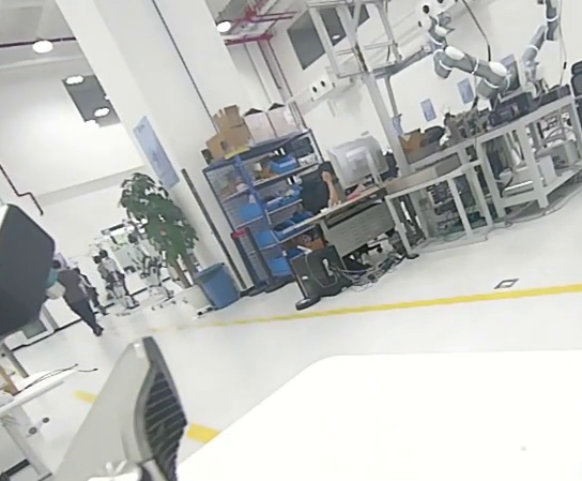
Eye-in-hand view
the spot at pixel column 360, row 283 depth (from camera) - 424 cm
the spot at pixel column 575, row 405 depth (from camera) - 41 cm
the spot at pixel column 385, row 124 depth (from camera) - 482 cm
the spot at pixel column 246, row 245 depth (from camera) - 593 cm
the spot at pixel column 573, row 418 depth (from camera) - 39 cm
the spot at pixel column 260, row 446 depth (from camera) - 66 cm
